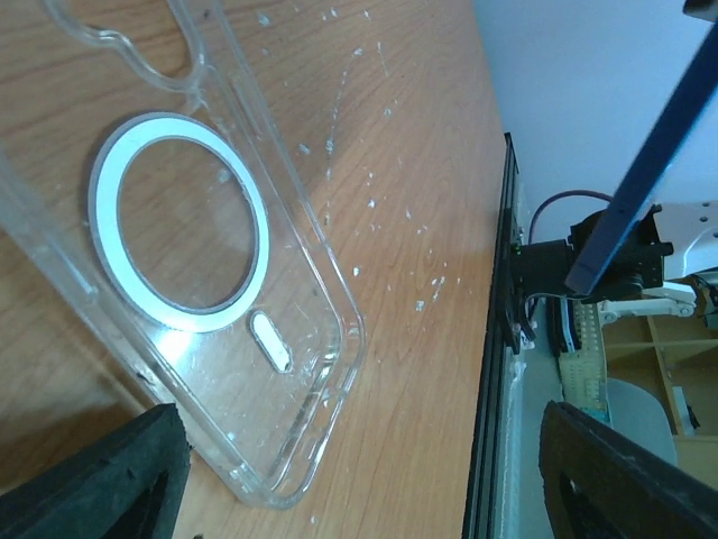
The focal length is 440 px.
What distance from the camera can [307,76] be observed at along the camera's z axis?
17.7cm

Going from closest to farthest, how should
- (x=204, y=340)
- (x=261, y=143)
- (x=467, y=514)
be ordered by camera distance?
1. (x=204, y=340)
2. (x=261, y=143)
3. (x=467, y=514)

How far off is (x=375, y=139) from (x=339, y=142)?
0.04 meters

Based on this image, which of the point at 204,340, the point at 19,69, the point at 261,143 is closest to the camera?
the point at 19,69

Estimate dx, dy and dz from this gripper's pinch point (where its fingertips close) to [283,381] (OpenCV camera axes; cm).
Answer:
(-2.4, 0.0, 4.3)

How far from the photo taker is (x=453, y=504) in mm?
259

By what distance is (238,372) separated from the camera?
0.12 m

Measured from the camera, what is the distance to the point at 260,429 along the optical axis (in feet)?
0.41

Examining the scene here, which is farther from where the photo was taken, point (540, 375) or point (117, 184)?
point (540, 375)

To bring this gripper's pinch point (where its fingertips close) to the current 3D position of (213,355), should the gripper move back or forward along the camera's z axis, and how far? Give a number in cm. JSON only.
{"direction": "forward", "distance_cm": 1.9}

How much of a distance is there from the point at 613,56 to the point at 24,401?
0.76m

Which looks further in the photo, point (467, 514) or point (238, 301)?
point (467, 514)

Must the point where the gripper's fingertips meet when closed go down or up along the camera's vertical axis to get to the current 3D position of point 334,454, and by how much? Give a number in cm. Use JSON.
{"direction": "down", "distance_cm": 3.1}

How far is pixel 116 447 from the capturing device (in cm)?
7.1

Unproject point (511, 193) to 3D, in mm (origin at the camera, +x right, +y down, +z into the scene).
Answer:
(231, -114, 648)

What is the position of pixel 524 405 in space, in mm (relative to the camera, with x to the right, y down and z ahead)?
(189, 151, 489)

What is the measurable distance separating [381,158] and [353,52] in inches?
2.15

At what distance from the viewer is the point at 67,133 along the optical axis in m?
0.09

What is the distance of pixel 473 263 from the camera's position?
1.272 ft

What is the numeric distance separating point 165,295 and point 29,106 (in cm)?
4.6

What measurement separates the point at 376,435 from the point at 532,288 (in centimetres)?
35.5

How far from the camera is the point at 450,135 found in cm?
37.4

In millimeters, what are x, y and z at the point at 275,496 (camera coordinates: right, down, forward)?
(-23, 66, 127)

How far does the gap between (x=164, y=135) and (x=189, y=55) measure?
0.092 ft

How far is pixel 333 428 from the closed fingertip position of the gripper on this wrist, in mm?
68

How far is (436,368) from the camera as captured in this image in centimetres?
26.6

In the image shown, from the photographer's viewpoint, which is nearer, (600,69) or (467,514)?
(467,514)
